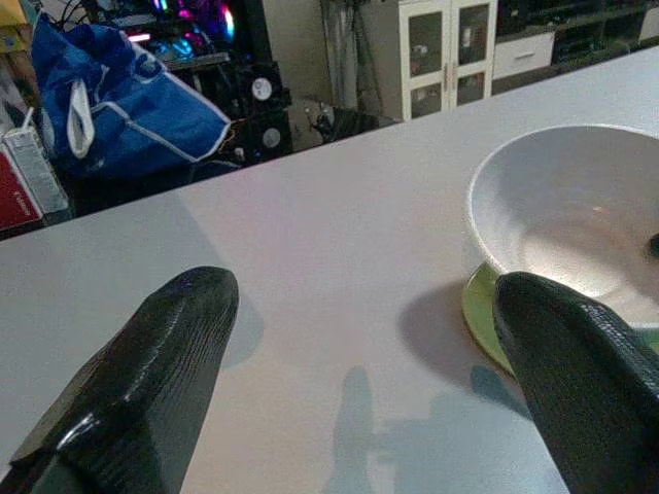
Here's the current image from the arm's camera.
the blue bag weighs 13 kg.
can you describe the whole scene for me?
two black textured gripper fingers reach in over a pale tabletop, with a white bowl on a green plate at the right. behind the table there's a big blue bag, some colourful glowing lights and a white cabinet with glass doors.
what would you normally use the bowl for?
holding food
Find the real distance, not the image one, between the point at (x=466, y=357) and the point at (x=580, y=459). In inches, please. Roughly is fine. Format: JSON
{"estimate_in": 8}
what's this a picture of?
a gripper's two dark fingers over a white table, with a white bowl sitting on a green plate.
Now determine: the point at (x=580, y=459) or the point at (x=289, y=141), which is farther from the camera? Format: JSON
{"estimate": "point at (x=289, y=141)"}
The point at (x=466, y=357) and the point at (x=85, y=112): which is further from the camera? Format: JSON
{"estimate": "point at (x=85, y=112)"}
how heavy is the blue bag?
13 kg
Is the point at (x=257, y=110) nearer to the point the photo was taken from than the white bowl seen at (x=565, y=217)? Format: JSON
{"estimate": false}
